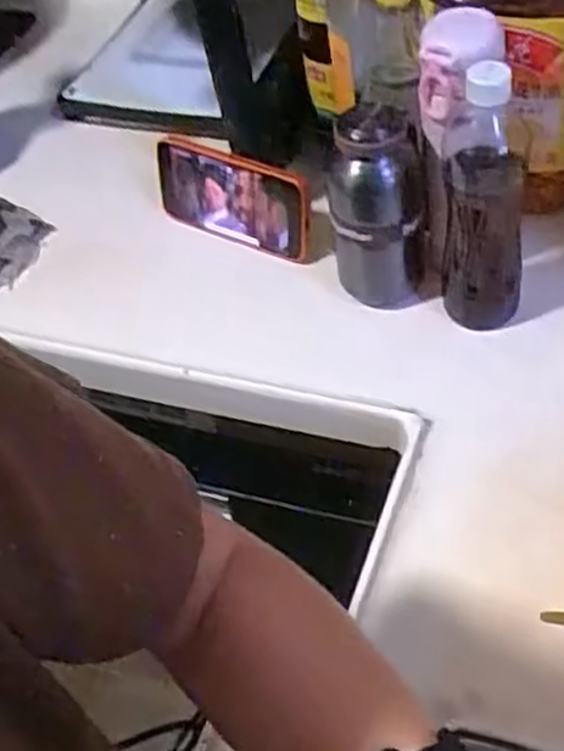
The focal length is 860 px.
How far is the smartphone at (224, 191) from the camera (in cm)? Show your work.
Edges: (158, 172), (310, 222)
Real size parallel to the image plane ~ 15.2 cm
Size in pixels = sqrt((310 - 158)**2 + (222 - 172)**2) = 160 px
Depth = focal length * real size / size in pixels = 860 * 15.2 / 160 = 81.7 cm
